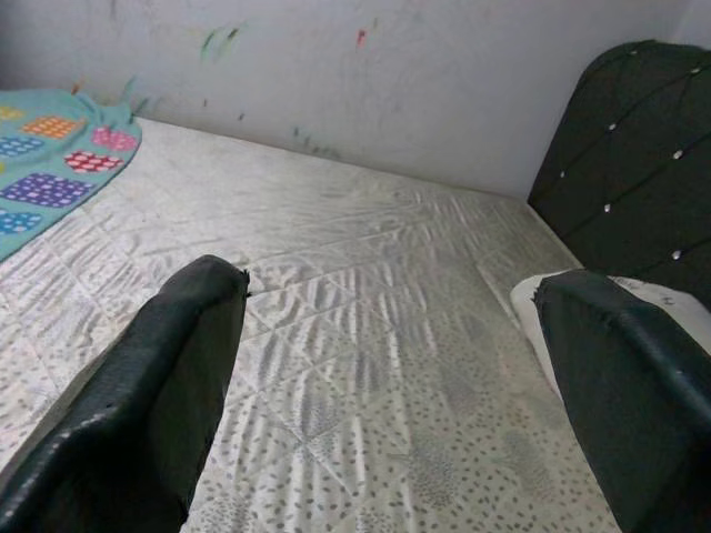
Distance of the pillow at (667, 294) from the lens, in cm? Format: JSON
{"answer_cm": 80.4}
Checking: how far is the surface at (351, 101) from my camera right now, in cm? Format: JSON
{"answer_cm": 145.3}
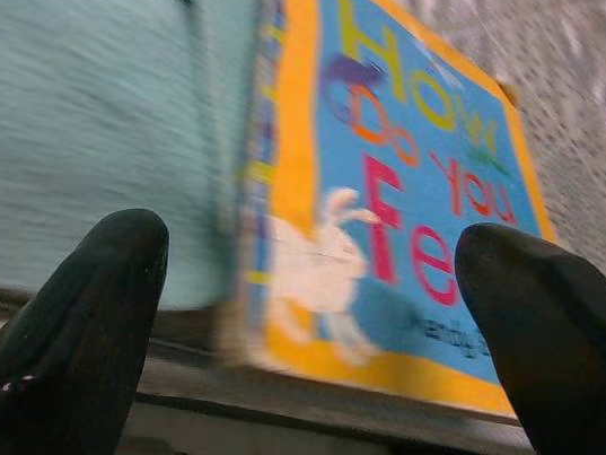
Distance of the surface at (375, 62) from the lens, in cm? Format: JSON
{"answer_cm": 16.2}
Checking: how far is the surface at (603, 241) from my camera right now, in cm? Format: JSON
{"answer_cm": 24.9}
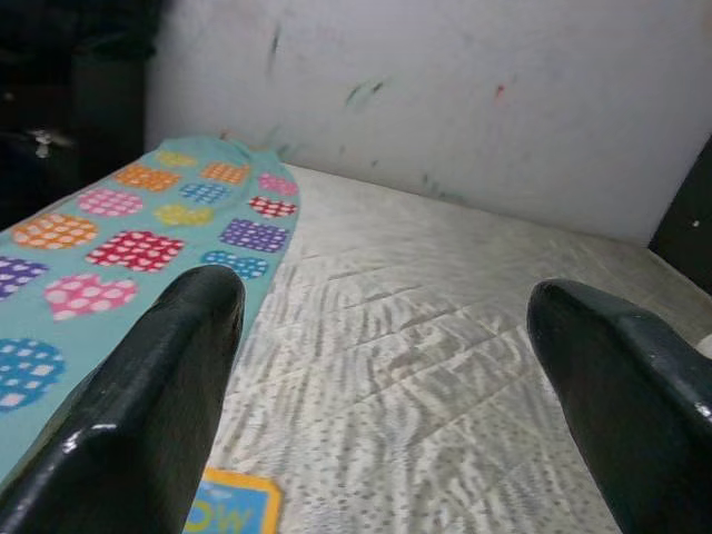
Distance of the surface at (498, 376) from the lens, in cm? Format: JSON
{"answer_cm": 74.3}
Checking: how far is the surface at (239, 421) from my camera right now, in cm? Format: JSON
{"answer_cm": 54.8}
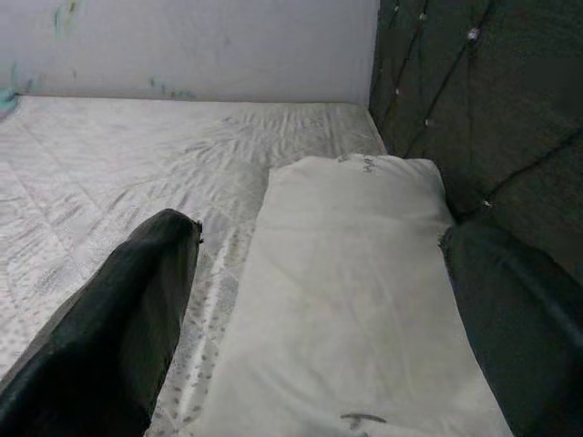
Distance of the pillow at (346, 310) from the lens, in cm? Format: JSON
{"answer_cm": 36.2}
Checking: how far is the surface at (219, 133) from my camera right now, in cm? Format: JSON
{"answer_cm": 115.1}
